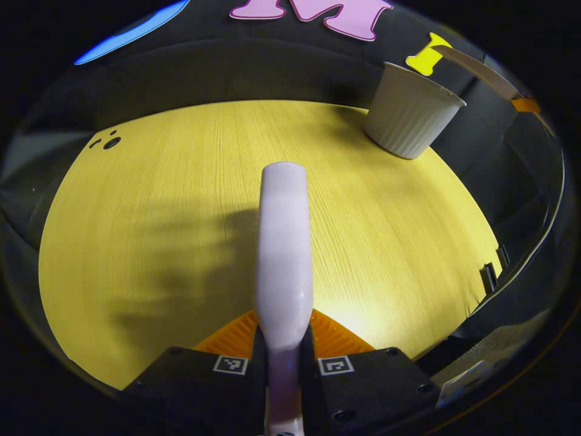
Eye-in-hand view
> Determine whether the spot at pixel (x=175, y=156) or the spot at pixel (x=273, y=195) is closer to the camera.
spot at pixel (x=273, y=195)
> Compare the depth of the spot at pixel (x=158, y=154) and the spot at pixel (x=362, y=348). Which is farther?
spot at pixel (x=158, y=154)
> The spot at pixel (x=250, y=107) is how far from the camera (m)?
0.415
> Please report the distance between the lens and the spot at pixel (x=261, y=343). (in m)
0.084
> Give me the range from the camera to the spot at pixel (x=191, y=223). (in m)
0.228
